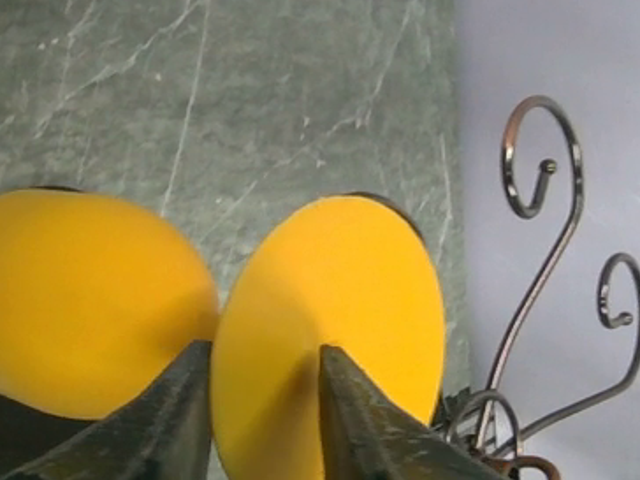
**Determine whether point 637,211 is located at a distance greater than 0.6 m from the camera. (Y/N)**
Y

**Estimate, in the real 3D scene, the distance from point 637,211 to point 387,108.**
Approximately 0.295 m.

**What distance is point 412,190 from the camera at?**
It's roughly 0.772 m from the lens.

